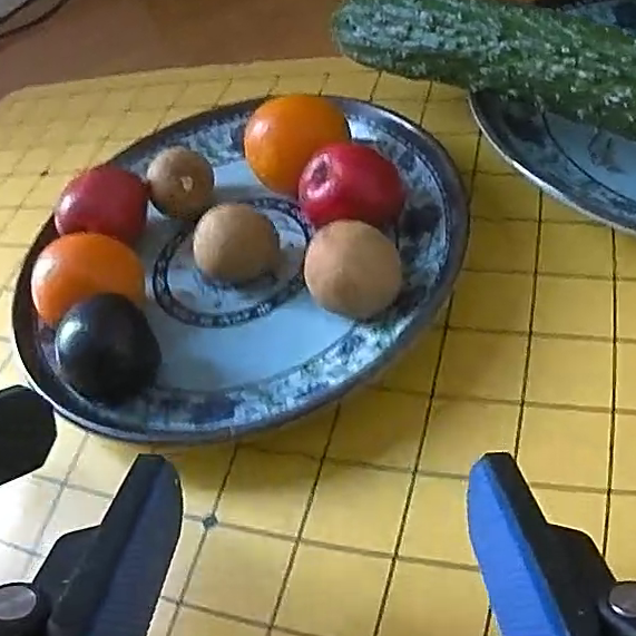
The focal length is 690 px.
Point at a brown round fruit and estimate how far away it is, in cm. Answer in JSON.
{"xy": [354, 261], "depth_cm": 17.8}
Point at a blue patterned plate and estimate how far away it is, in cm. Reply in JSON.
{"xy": [255, 355], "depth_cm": 19.1}
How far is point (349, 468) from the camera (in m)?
0.167
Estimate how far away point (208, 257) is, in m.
0.201
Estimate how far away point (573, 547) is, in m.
0.087
